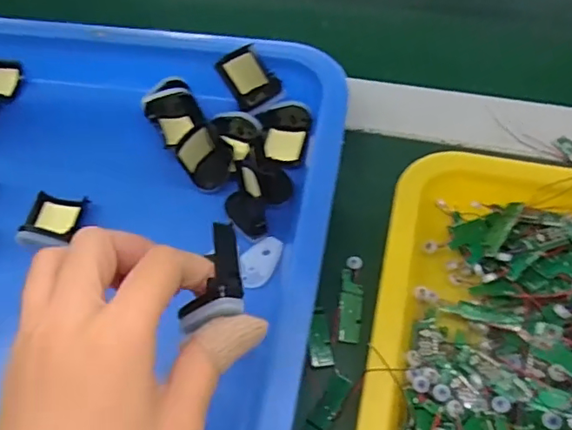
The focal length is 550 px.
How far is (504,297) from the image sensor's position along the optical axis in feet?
1.009

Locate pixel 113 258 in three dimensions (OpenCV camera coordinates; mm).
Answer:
(-64, 16, 205)

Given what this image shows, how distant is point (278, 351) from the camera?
27.3 centimetres

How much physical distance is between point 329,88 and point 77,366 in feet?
0.806

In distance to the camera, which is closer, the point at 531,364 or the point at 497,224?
the point at 531,364

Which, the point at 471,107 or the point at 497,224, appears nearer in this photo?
the point at 497,224

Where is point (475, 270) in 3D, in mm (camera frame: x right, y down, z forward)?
(109, 32, 315)

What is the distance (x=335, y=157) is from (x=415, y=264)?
80 millimetres

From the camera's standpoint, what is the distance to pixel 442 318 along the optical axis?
1.009 feet

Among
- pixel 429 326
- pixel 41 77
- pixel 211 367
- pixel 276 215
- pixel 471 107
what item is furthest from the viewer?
pixel 41 77

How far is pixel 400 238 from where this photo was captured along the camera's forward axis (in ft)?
1.016

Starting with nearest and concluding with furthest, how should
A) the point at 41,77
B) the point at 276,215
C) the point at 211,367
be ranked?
the point at 211,367 → the point at 276,215 → the point at 41,77

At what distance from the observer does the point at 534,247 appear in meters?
0.312

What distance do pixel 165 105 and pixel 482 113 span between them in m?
0.220

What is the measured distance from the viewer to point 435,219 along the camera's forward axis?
344mm

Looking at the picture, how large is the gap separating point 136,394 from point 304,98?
0.255m

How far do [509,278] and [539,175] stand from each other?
0.067 metres

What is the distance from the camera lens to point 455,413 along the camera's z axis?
10.42 inches

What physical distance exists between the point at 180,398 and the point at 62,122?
0.321m

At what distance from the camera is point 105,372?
0.170 m

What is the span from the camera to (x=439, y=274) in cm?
32.5

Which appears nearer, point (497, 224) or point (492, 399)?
point (492, 399)

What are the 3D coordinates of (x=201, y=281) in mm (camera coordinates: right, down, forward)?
(-33, 26, 216)
